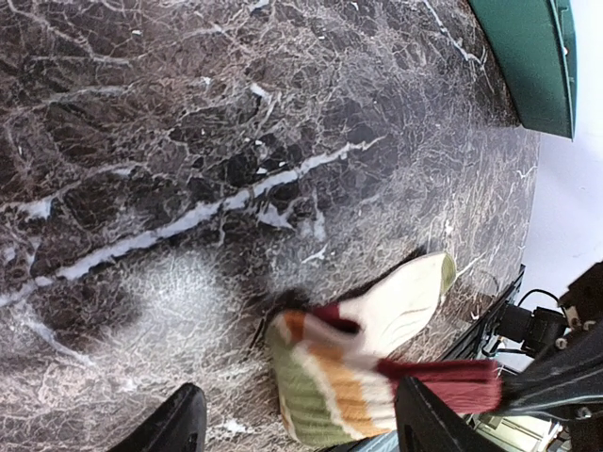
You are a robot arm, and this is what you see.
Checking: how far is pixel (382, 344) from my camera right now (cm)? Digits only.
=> 22.6
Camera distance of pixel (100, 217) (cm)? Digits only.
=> 9.8
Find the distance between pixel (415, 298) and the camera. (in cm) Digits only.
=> 23.8
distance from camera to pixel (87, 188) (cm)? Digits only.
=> 9.3
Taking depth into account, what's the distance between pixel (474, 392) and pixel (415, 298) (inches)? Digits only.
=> 6.2
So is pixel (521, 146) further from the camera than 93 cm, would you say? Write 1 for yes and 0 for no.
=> 0
